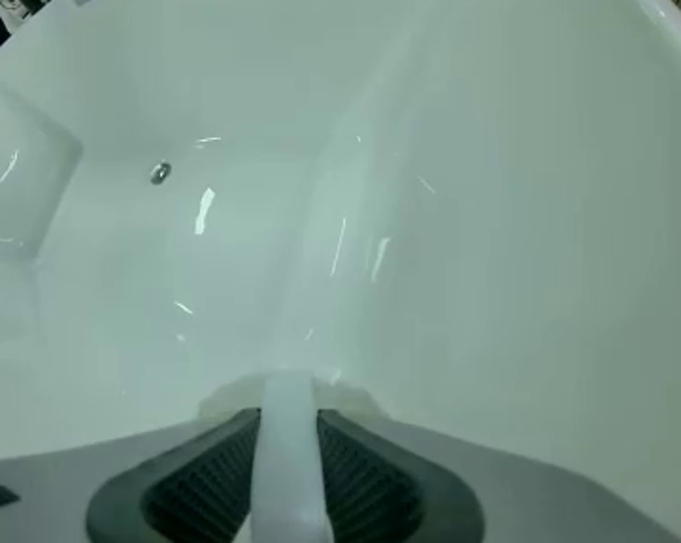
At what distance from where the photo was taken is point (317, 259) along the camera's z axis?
515 mm

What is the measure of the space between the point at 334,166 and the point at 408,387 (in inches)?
16.83

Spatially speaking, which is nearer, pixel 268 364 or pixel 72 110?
pixel 268 364

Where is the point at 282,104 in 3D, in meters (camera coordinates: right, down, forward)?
(-0.109, -0.335, 0.515)

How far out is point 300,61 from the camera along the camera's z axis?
0.430m

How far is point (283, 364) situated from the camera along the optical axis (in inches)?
18.51

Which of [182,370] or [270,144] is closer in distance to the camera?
[182,370]

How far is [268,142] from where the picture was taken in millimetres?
594

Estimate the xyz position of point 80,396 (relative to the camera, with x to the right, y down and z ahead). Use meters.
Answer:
(-0.604, 0.303, 0.475)

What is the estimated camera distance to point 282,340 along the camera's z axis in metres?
0.484

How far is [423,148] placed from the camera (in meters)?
0.424

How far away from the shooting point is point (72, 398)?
1.554ft

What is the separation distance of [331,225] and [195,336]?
34.1cm

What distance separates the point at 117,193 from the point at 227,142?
364 mm

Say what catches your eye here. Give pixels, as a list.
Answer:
- cloth (283, 521)

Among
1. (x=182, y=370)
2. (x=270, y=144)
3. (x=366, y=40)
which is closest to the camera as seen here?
(x=366, y=40)

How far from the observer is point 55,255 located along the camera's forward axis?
60.4cm

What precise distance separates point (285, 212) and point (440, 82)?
356 millimetres
